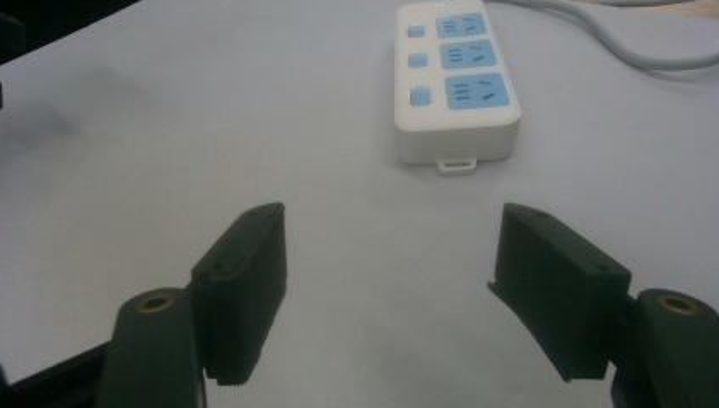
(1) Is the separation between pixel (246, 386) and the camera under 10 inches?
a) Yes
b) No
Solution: a
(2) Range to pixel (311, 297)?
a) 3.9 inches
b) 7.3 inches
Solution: b
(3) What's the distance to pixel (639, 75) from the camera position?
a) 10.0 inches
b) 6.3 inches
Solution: a
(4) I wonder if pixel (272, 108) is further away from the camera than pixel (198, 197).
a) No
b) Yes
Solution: b
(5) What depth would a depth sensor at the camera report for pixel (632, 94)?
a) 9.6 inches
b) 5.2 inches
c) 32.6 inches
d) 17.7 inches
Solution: a
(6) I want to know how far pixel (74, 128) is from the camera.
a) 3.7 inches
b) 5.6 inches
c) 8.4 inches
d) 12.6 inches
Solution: d
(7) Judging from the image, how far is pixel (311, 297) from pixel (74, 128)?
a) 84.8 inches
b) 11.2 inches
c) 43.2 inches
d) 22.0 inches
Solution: b
